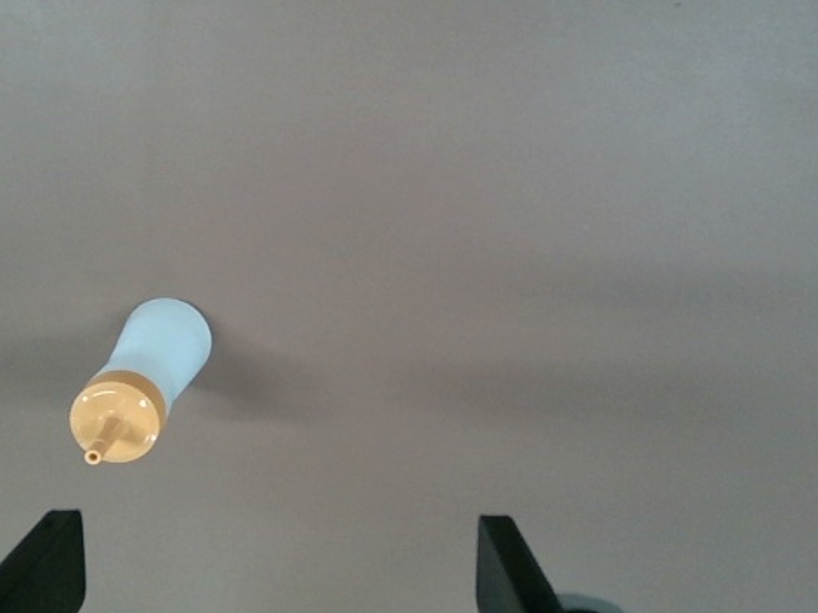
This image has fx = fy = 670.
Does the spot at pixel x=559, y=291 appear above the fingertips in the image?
Yes.

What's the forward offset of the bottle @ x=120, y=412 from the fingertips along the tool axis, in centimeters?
21.9 centimeters.

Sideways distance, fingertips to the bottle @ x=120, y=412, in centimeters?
Left: 10.8 centimeters.

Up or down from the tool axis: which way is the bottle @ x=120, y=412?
Down.

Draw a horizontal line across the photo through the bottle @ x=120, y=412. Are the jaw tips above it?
No.

